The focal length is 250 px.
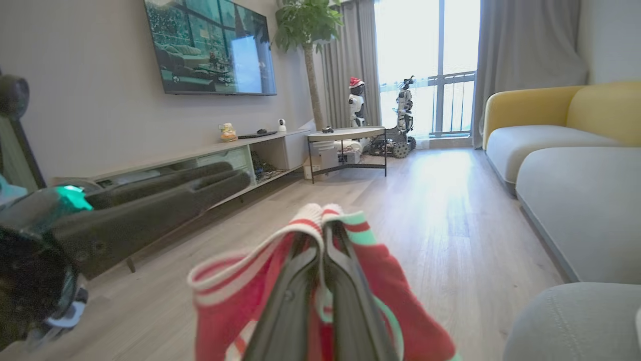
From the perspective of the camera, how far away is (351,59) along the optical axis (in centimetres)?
347.3

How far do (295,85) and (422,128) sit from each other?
1.905 m

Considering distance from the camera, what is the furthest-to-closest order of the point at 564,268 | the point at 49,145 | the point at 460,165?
the point at 460,165
the point at 49,145
the point at 564,268

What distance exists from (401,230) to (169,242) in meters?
1.396

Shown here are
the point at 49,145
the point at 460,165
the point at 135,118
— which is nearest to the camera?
the point at 49,145

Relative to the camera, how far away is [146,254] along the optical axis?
1428 mm

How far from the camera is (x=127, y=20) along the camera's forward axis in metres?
1.509

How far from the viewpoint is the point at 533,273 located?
2.989 feet

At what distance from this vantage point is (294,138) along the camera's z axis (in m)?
2.394

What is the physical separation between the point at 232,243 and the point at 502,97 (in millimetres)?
2727

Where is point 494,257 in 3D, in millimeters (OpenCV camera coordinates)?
(733, 327, 1034)

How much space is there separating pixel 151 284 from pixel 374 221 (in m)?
1.191

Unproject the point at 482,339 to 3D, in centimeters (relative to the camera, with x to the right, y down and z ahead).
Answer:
(45.6, 44.9, 68.3)

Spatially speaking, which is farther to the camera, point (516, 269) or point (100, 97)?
point (100, 97)

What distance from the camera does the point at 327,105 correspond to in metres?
3.627

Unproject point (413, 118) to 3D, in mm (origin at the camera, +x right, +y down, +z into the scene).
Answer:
(1273, -833, 3375)

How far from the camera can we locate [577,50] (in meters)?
2.546

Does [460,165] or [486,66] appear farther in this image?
[486,66]

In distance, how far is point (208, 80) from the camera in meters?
1.971

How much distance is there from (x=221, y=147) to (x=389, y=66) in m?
2.814

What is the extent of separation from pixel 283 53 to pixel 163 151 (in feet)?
5.903

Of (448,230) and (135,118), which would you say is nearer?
(448,230)

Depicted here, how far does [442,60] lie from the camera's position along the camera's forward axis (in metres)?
3.305
